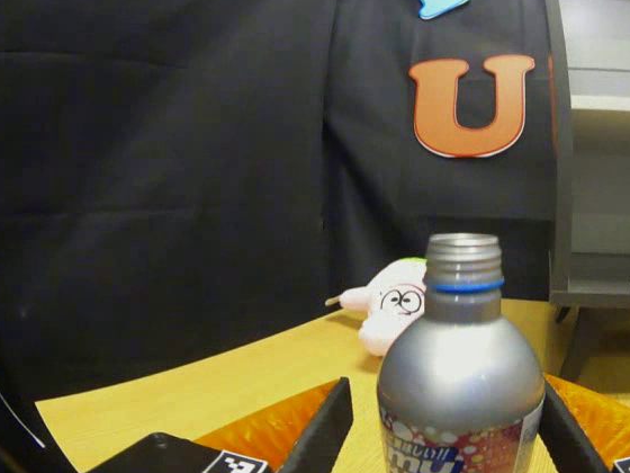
Which is nearer to the camera, would you say: the soft toy located at (387, 302) or the spot at (361, 32)?
Of the soft toy located at (387, 302) and the spot at (361, 32), the lower depth value goes to the soft toy located at (387, 302).
Tell me the distance between the soft toy located at (387, 302) and the spot at (527, 300). Measure in mm.
The 3D distance between the soft toy located at (387, 302) and the spot at (527, 300) comes to 380 millimeters.
What distance is there between the spot at (177, 417) and the spot at (483, 95) (mm)?
The estimated distance from the spot at (483, 95) to the spot at (177, 417) is 871 millimeters.
How much distance lies between the spot at (372, 204) and the spot at (362, 184), point to point (mm)?
The Euclidean distance from the spot at (372, 204) to the spot at (362, 184) measures 63 millimeters.
